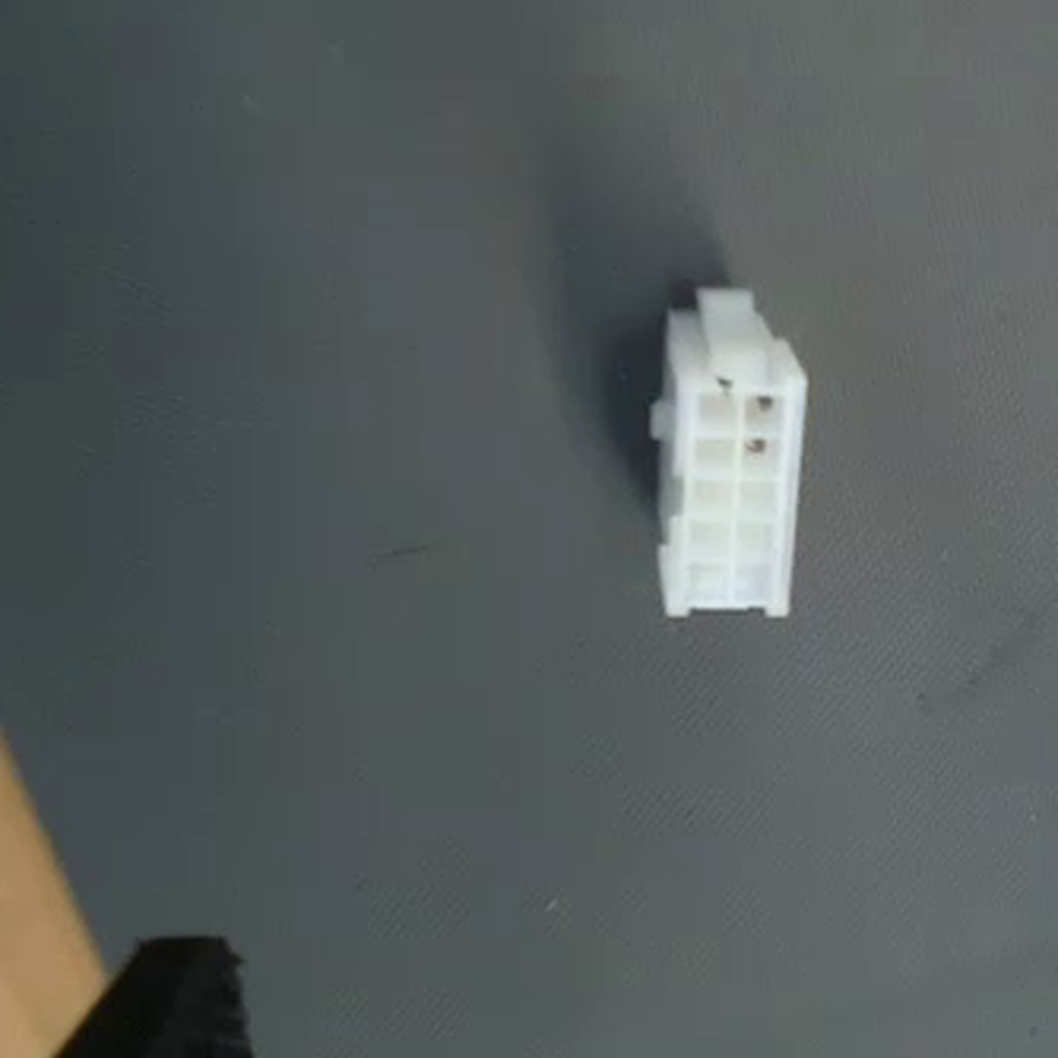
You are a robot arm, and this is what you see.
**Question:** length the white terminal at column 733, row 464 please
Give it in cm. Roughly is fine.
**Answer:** 3

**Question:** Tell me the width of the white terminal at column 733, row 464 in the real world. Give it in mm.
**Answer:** 13

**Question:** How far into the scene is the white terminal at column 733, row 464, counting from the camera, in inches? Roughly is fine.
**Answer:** 7

